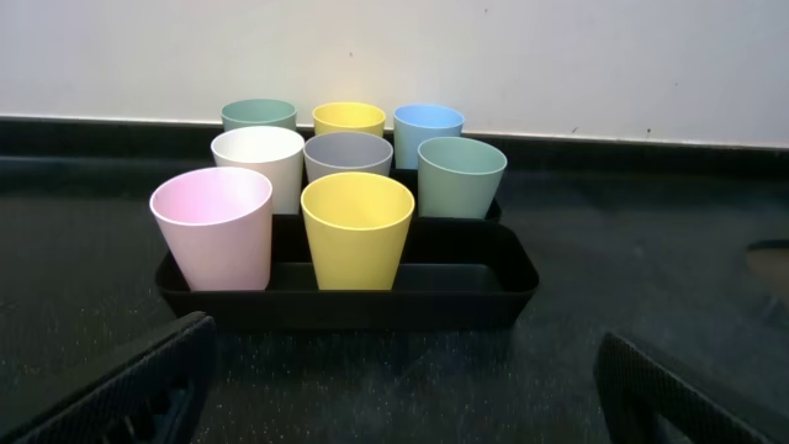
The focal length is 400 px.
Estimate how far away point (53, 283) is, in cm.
30.6
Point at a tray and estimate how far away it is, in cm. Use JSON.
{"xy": [466, 279], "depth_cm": 33.7}
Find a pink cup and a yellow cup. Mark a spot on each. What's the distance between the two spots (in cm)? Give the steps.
Pink cup: pixel (212, 202), depth ~ 27.9 cm
Yellow cup: pixel (358, 204), depth ~ 29.4 cm
Offset in the image plane ~ 10.1 cm
Depth offset = 29.4 - 27.9 = 1.5 cm
Total distance = sqrt(offset in the image plane**2 + depth offset**2) = sqrt(10.1**2 + 1.5**2) = 10.2 cm
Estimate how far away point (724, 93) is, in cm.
49.4
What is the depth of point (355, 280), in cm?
26.0
